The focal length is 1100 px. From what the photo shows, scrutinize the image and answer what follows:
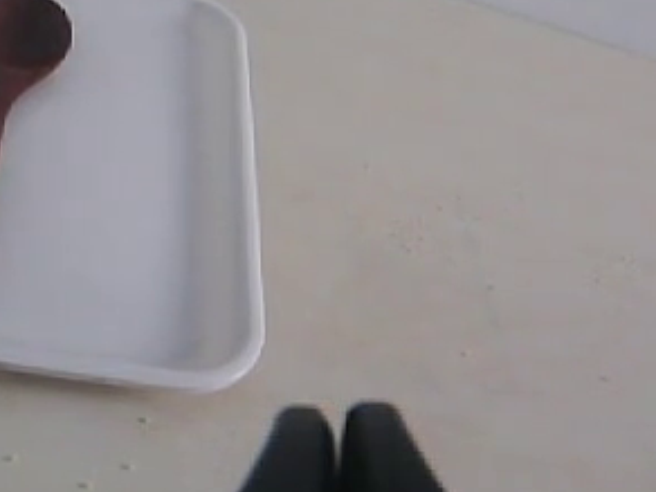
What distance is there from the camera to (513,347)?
0.456 meters

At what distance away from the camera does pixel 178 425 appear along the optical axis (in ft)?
1.194

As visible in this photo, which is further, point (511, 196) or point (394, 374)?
point (511, 196)

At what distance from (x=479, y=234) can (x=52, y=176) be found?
0.642 ft

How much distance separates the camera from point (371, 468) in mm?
100

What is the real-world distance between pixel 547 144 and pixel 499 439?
0.791 feet

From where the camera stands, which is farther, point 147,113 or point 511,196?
point 511,196

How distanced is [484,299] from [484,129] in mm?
149

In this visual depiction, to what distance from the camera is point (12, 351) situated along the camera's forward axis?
1.163 ft

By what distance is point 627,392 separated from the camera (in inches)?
18.15

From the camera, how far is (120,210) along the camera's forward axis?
434 millimetres

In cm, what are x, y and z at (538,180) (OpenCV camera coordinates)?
(10.9, -3.4, 57.2)

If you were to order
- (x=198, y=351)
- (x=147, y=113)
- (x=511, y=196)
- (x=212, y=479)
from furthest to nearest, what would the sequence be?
(x=511, y=196) → (x=147, y=113) → (x=198, y=351) → (x=212, y=479)

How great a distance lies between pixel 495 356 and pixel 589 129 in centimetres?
23.9

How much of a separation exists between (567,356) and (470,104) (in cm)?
19.5

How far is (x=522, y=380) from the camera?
17.39 inches

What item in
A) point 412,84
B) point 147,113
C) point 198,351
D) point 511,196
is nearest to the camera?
point 198,351

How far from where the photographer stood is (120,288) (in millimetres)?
401

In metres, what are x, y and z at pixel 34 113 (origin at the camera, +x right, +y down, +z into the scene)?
(-0.122, -0.055, 0.463)

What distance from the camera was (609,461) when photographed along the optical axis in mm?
424

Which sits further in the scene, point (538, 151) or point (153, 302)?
point (538, 151)

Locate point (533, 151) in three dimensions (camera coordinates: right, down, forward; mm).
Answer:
(111, -51, 594)
